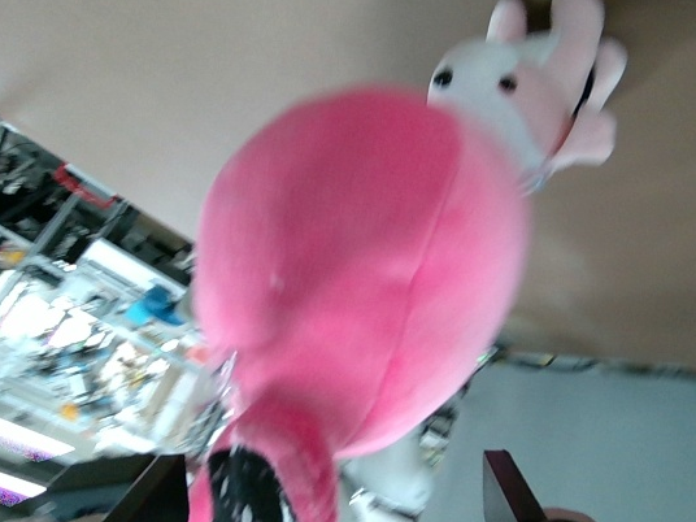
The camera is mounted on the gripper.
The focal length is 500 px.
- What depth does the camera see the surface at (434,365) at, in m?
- 0.24 meters from the camera.
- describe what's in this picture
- A tilted wrist-camera view of a big pink plush toy close up, with a smaller white and pale pink plush animal beside it on a beige surface and a cluttered workspace behind.
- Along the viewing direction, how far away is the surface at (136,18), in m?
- Somewhere near 0.66 meters.
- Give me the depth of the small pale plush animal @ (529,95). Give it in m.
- It's roughly 0.32 meters from the lens.
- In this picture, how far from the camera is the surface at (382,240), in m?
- It's about 0.23 meters away.
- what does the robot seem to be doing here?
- It seems to be picking up or handling soft toys on a table.
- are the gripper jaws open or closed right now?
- open
